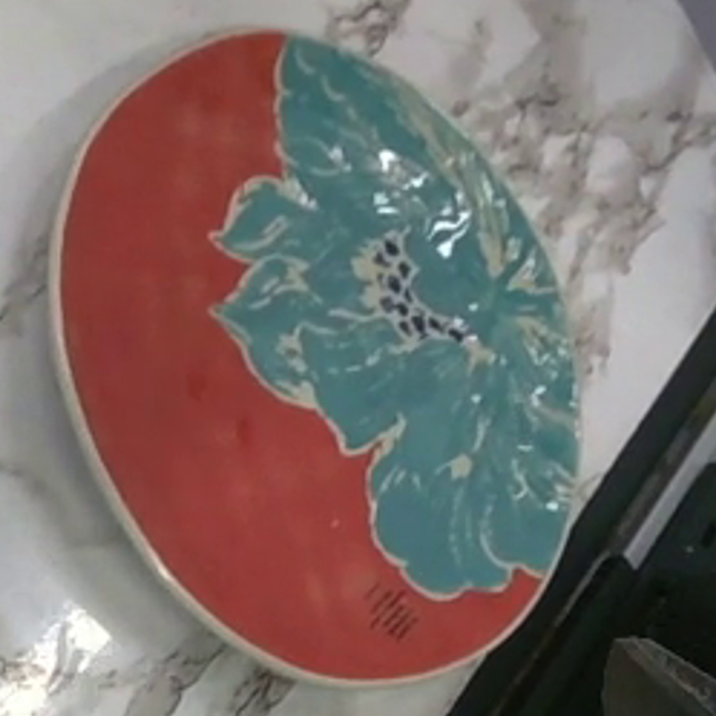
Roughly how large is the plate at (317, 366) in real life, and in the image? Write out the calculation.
True size ≈ 21.0 cm
Edges: (170, 62), (468, 659)
Size in the image = √((468 - 170)² + (659 - 62)²) = 667 px
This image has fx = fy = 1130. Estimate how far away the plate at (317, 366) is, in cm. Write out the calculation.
Distance from the camera = focal length · true size / size in the image = 1130 · 21.0 / 667 = 35.6 cm
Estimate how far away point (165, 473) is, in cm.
32.2
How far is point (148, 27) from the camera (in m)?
0.365
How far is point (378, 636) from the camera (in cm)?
36.0
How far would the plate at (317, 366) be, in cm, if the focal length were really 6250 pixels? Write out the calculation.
Distance from the camera = focal length · true size / size in the image = 6250 · 21.0 / 667 = 196.8 cm
